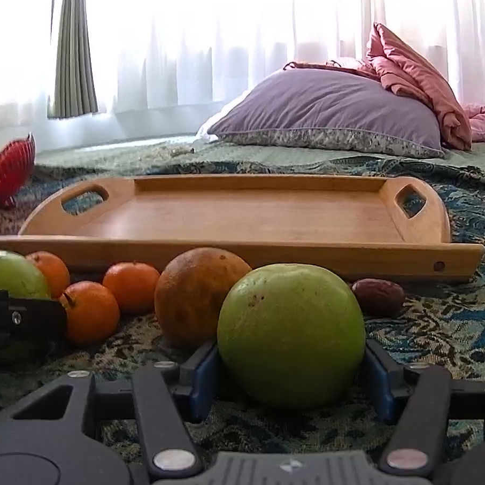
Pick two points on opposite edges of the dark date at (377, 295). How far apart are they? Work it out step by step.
Real size ≈ 2.0 cm
Endpoints: (377, 279), (377, 317)
Apparent size = 317 − 279 = 38 px
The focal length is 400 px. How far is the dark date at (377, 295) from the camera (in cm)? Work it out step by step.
Distance = focal length × real size / apparent size = 400 × 2.0 / 38 = 21.1 cm
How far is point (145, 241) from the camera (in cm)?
25.1
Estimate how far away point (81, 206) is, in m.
0.422
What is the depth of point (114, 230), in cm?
33.8
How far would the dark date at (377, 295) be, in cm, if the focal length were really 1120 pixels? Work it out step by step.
Distance = focal length × real size / apparent size = 1120 × 2.0 / 38 = 58.9 cm
